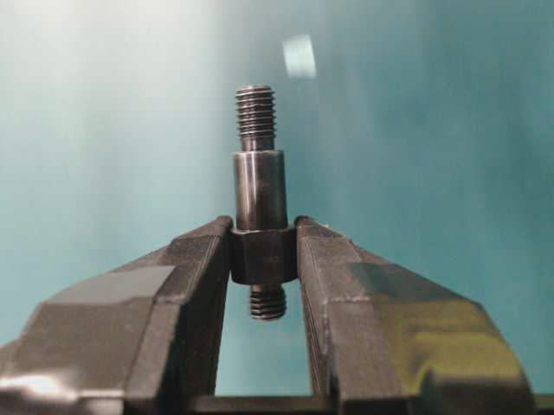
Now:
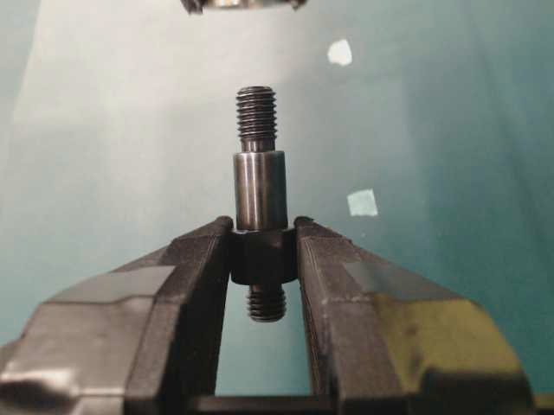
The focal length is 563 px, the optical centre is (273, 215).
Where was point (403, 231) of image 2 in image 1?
[351, 90]
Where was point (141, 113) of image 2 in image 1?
out of view
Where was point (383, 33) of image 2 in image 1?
out of view
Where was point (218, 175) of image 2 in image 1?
[152, 28]
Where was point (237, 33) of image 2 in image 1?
out of view
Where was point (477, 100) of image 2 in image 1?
out of view
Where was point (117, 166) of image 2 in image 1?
[38, 19]
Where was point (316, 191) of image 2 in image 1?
[260, 47]
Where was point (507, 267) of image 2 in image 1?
[454, 127]
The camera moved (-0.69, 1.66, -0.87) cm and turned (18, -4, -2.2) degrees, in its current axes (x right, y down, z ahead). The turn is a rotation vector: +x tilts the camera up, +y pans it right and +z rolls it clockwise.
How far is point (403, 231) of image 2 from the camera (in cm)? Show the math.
Same point in image 1: (351, 90)
Lens distortion: small
With the camera's turn undone = (351, 90) rotated by (-18, 4, 2.2) degrees = (391, 272)
Shift in y = 272 - 231 = 41 px
Pixels from centre = 272 - 215 = 57 px
Depth = (focal length * move down - pixels from centre * move ahead) / shift = (563 * 1.66 - 57 * (-0.87)) / 41 = (934.58 - (-49.59)) / 41 = 984.17 / 41 = 24.0 cm
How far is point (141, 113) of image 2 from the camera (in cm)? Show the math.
Same point in image 1: out of view, so can't triangulate
Depth by eye ~ 29.9 cm
